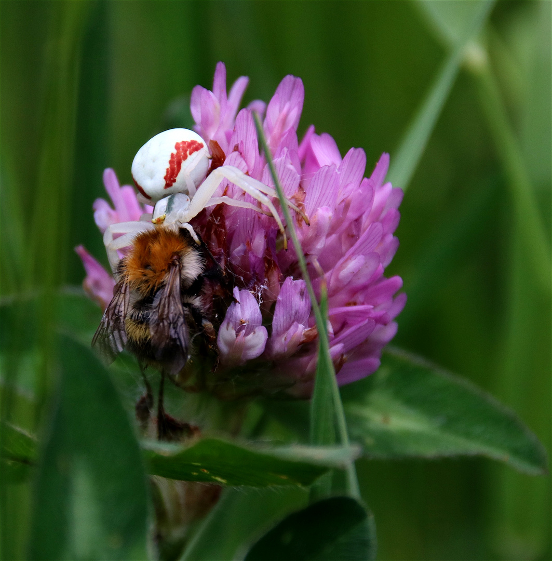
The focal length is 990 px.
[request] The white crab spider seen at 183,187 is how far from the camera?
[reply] About 8.5 cm.
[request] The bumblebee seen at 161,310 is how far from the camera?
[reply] About 7.5 cm.
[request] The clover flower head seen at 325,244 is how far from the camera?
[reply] About 7.9 cm.
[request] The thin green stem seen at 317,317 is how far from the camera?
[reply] About 6.6 cm.
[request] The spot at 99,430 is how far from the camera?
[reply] About 5.9 cm.
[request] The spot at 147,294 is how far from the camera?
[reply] About 7.7 cm.
